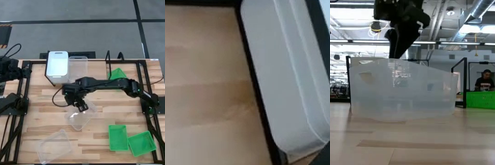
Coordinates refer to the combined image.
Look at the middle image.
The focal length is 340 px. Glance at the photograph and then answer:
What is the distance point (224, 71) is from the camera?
0.386 metres

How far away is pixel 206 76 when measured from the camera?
1.237 feet

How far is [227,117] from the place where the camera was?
1.203 feet

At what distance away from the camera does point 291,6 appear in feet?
0.841

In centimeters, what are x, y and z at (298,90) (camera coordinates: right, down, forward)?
(4.0, 0.6, 25.7)

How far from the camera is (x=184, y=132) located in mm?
347

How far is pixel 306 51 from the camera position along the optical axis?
238 mm

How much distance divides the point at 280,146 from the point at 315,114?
87mm

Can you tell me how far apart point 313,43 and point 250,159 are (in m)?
0.174

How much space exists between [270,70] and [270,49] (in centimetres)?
2.0

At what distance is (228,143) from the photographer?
357 mm

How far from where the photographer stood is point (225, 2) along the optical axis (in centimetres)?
41.2

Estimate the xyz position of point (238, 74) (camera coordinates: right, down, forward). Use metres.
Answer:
(-0.009, -0.009, 0.390)

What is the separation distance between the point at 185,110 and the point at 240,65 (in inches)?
3.19

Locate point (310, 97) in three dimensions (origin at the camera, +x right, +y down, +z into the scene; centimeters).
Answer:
(4.6, 1.0, 23.9)

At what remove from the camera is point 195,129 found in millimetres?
351
